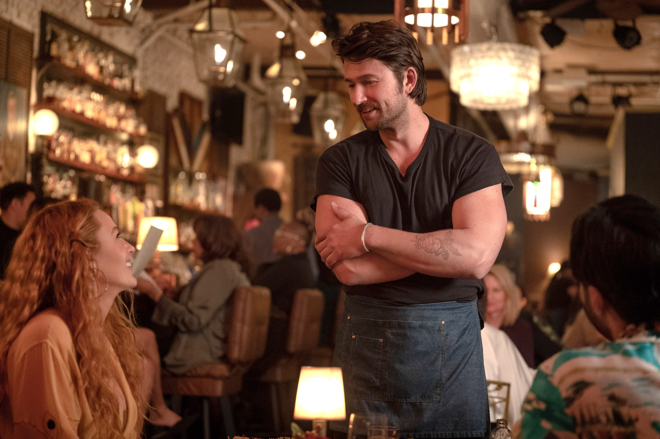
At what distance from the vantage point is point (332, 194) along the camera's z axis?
1.90m

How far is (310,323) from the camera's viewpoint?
184 inches

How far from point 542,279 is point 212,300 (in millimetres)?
15350

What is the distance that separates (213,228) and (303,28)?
4.20m

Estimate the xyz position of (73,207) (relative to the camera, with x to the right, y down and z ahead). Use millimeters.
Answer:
(-684, -33, 1898)

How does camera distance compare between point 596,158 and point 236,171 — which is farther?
point 596,158

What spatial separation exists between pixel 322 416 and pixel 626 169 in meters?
4.99

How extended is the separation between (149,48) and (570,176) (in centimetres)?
1342

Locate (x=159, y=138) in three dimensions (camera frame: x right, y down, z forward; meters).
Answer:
(-1.76, -0.84, 7.34)

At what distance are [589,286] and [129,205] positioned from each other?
18.6 ft

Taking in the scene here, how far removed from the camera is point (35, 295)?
5.87ft

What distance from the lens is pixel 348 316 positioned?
1874 mm

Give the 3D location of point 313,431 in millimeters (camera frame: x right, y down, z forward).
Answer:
(-38, 475, 1596)

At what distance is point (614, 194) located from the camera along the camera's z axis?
23.7 ft

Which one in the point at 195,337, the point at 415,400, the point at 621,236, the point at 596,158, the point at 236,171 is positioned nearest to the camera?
the point at 621,236

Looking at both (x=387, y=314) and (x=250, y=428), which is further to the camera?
(x=250, y=428)

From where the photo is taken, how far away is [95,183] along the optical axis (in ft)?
18.9

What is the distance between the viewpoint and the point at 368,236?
5.77ft

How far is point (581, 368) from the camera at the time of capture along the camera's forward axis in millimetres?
1202

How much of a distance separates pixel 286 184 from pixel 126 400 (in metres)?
8.63

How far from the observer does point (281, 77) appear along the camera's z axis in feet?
18.3

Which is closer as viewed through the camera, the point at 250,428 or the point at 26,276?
the point at 26,276

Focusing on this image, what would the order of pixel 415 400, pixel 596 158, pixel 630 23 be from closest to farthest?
pixel 415 400 → pixel 630 23 → pixel 596 158
